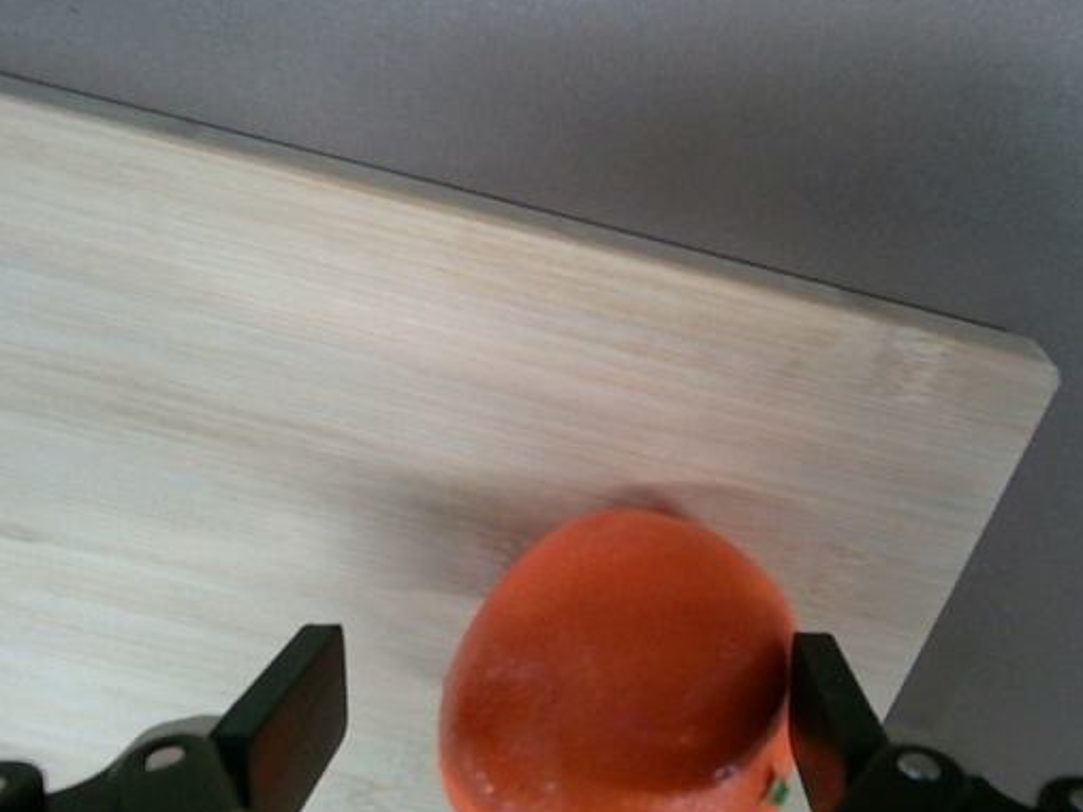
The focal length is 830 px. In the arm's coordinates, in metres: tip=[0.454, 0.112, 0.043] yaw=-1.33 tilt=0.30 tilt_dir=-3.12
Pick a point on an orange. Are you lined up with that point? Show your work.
Orange: pixel (620, 693)
Where the gripper would land: (567, 683)
Error right in the image ≈ 0.012 m
Error up in the image ≈ 0.020 m
Image right, in the arm's axes = (cos(yaw), sin(yaw)) = (cos(-1.33), sin(-1.33)) = (0.238, -0.971)
Image up, in the arm's axes = (-sin(yaw), cos(yaw)) = (0.971, 0.238)
Move = error right · image right + error up · image up = 0.012 · (0.238, -0.971) + 0.020 · (0.971, 0.238) = (0.022, -0.007) m
Target = tip + move = (0.454, 0.112) + (0.022, -0.007) = (0.476, 0.105) m
Distance to move = √(0.022² + (-0.007)²) = 0.023 m
Lined up (within 0.02 m)? 0.023 ≥ 0.02, so no
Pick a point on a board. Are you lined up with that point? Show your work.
Board: pixel (357, 383)
Where the gripper would land: (567, 683)
Error right in the image ≈ -0.048 m
Error up in the image ≈ 0.050 m
Image right, in the arm's axes = (cos(yaw), sin(yaw)) = (cos(-1.33), sin(-1.33)) = (0.238, -0.971)
Image up, in the arm's axes = (-sin(yaw), cos(yaw)) = (0.971, 0.238)
Move = error right · image right + error up · image up = -0.048 · (0.238, -0.971) + 0.050 · (0.971, 0.238) = (0.037, 0.059) m
Target = tip + move = (0.454, 0.112) + (0.037, 0.059) = (0.491, 0.171) m
Distance to move = √(0.037² + 0.059²) = 0.070 m
Lined up (within 0.02 m)? 0.070 ≥ 0.02, so no
